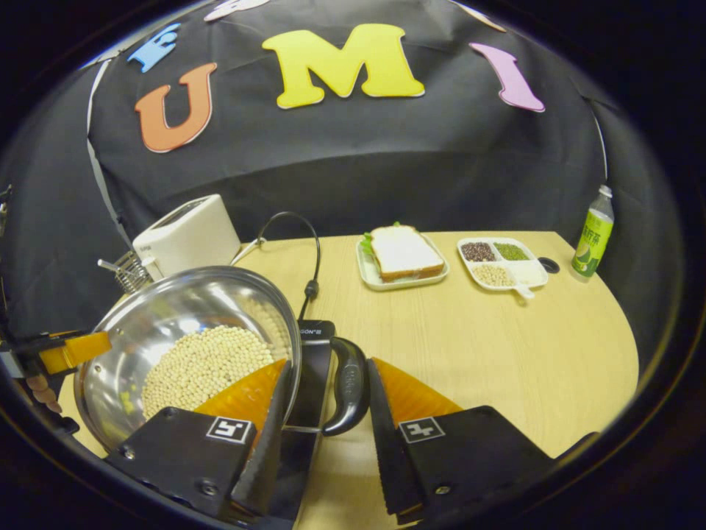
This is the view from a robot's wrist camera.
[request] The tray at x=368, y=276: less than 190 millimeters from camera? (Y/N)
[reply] N
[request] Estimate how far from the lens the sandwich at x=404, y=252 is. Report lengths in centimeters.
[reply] 40.3 centimeters
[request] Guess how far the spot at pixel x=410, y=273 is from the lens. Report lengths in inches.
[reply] 14.6 inches
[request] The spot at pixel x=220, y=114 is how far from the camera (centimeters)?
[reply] 42.0 centimeters
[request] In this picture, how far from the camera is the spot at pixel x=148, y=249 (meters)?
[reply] 0.287 meters
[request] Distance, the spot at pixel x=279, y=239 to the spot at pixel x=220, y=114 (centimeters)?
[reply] 45.0 centimeters
